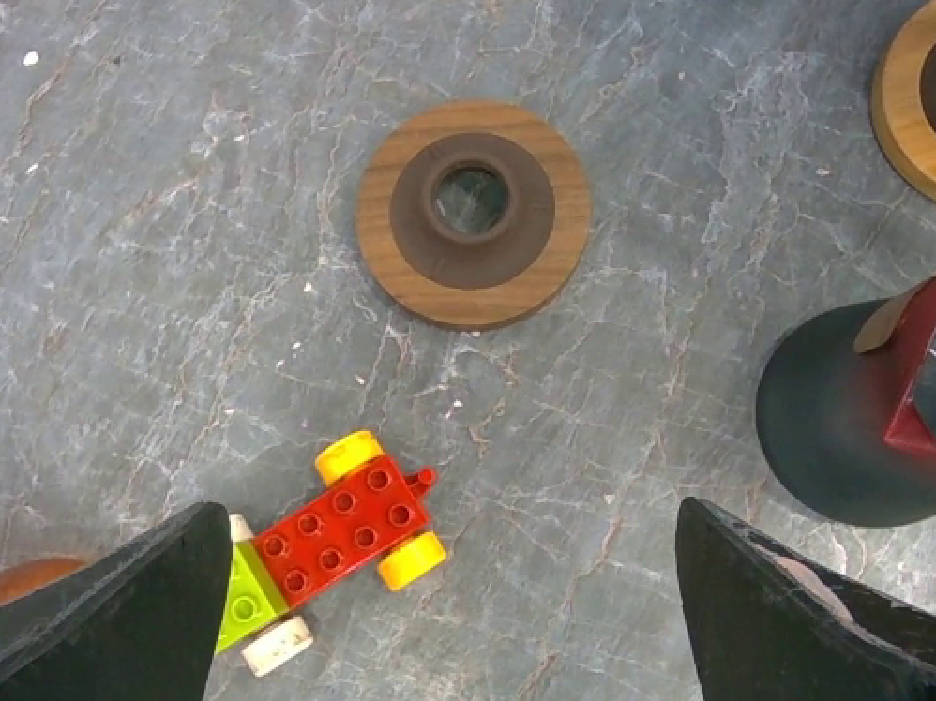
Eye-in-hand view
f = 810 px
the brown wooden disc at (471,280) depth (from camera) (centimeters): 34
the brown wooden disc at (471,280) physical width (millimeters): 98
